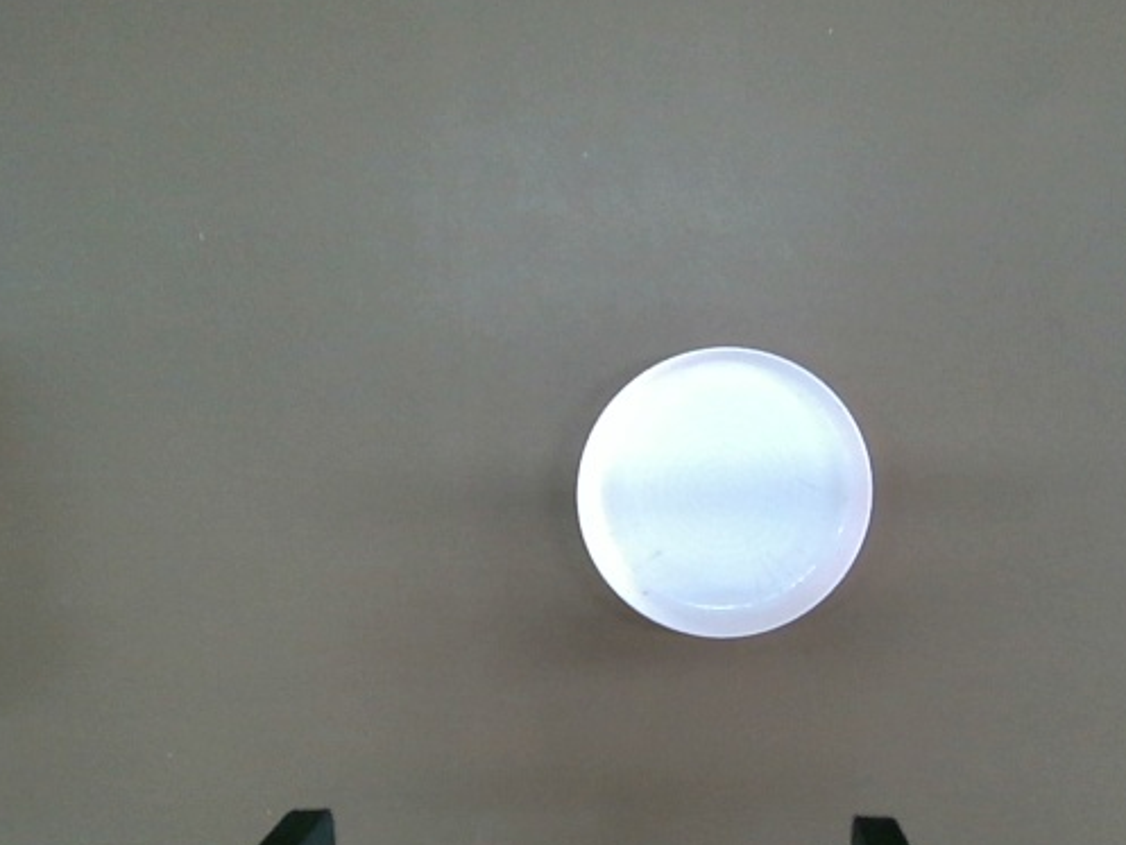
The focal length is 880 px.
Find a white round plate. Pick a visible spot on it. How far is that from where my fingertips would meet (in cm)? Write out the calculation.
Where the fingertips would meet: pixel (600, 837), depth ≈ 16.4 cm
White round plate: pixel (726, 481), depth ≈ 56.4 cm
Ahead = object depth − fingertip depth = 56.4 − 16.4 = 40.0 cm
Right of the fingertips ≈ 5.4 cm
Down from the fingertips ≈ -8.3 cm
Distance = √(ahead² + right² + down²) = √(40.0² + 5.4² + (-8.3)²) = 41.2 cm
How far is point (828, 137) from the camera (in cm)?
52.7
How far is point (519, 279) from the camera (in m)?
0.54
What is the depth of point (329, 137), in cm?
52.6
